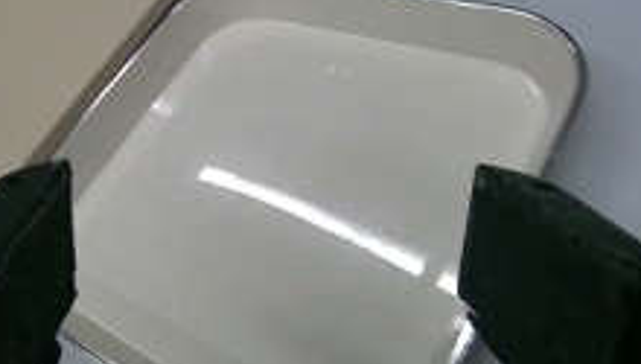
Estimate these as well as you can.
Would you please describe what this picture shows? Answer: A shiny, pale tray with rounded corners and a dark rim lies below two dark gripper jaws, with a bright streak of light reflected on its surface.
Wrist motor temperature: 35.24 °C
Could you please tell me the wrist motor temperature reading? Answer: 35.24 °C
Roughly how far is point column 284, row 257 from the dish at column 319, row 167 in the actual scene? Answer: 33 mm
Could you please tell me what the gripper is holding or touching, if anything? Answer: The gripper doesn't appear to be holding anything; its jaws are open over a tray.
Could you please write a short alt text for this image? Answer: Open dark gripper jaws above a glossy off-white tray with a dark rim.
